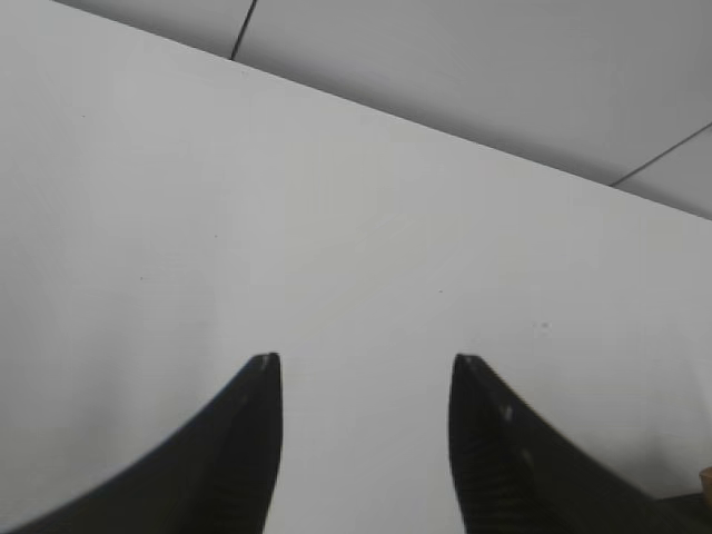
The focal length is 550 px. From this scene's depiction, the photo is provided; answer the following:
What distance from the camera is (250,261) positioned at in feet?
1.103

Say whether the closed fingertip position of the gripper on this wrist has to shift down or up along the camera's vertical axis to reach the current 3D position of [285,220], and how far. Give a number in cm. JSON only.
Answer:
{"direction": "up", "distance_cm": 5.4}

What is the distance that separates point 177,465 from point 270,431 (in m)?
0.031

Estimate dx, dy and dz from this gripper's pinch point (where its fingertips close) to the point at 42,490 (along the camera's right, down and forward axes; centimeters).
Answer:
(-14.1, 7.1, 12.3)

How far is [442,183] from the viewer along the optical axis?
1.474ft

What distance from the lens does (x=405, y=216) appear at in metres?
0.414

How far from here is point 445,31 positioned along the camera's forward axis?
1.381 ft

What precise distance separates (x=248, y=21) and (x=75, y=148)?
16.2 centimetres

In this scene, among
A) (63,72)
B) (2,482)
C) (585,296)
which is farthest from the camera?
(585,296)

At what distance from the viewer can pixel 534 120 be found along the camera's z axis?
1.667 ft

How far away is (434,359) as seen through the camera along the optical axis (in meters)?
0.370

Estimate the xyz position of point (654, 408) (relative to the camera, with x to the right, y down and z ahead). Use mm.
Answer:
(244, 131, 452)

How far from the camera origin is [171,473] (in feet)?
0.238

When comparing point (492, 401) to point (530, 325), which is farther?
point (530, 325)

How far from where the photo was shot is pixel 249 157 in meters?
0.370

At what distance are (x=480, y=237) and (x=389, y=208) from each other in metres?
0.084

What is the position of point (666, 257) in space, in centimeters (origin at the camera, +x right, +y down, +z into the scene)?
(31.2, 0.9, 55.5)

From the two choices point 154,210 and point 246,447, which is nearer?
point 246,447

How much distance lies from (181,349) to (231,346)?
27 mm

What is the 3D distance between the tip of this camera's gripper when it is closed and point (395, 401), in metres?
0.232

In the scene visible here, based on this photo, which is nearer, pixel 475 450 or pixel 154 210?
pixel 475 450

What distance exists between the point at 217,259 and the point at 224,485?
10.34 inches

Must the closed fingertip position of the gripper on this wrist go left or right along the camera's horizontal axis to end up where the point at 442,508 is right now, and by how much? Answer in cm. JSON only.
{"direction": "right", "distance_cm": 4.8}

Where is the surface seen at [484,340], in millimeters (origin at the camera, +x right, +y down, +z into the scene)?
(93, 67, 398)

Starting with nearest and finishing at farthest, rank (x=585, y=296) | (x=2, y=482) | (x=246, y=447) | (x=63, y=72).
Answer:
(x=246, y=447)
(x=2, y=482)
(x=63, y=72)
(x=585, y=296)

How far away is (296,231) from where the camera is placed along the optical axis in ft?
1.186
